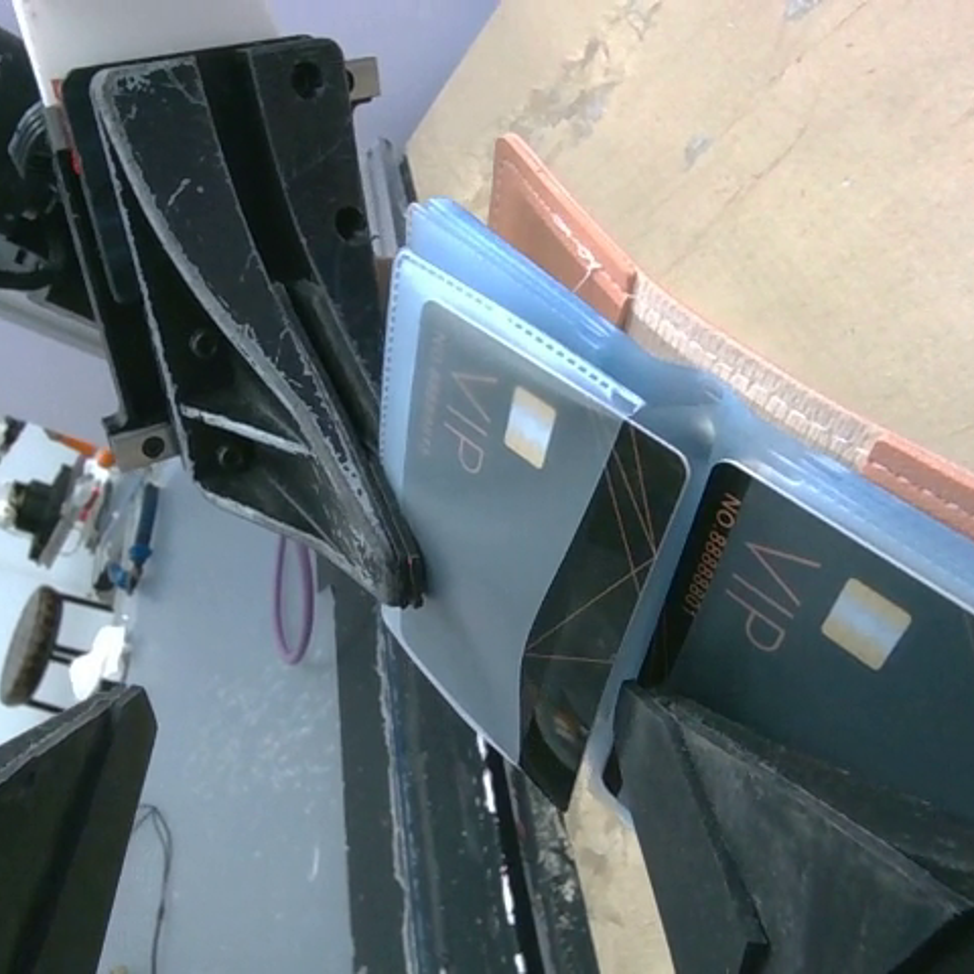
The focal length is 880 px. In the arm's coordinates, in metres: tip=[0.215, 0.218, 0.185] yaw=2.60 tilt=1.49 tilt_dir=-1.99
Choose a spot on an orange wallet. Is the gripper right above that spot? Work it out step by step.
Orange wallet: pixel (538, 218)
Going straight down, the gripper lands at: (533, 758)
Offset right in the picture: about 0.056 m
Offset up in the picture: about 0.070 m
Picture right, in the arm's axes = (cos(yaw), sin(yaw)) = (cos(2.60), sin(2.60)) = (-0.857, 0.516)
Picture up, in the arm's axes = (-sin(yaw), cos(yaw)) = (-0.516, -0.857)
Move = offset right * picture right + offset up * picture up = 0.056 * (-0.857, 0.516) + 0.070 * (-0.516, -0.857) = (-0.084, -0.031) m
Target = tip + move = (0.215, 0.218) + (-0.084, -0.031) = (0.131, 0.187) m
Distance to move = sqrt((-0.084)^2 + (-0.031)^2) = 0.090 m
Lined up (within 0.02 m)? 0.090 >= 0.02, so no
